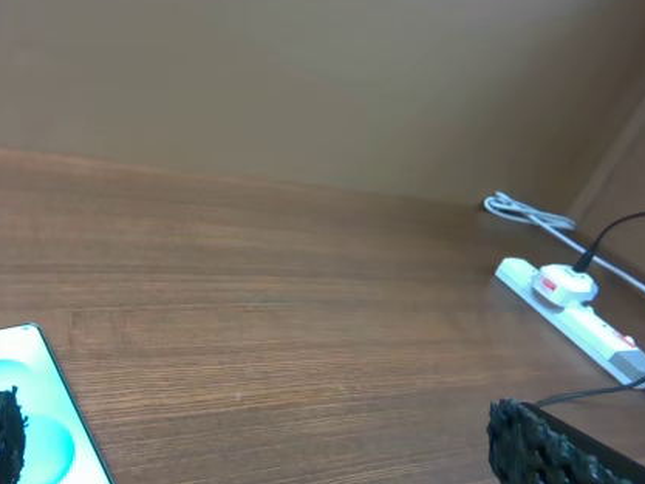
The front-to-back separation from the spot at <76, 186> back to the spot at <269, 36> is 3.6 inches.
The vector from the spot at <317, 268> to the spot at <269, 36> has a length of 11.1 inches.
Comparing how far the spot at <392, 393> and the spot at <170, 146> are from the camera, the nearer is the spot at <392, 393>.
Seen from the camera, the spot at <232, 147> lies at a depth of 25.5 inches.
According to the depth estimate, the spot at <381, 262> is 23.5 inches from the camera.
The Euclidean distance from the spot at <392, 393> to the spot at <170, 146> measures 15.6 inches.
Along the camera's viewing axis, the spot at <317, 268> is 20.8 inches out.
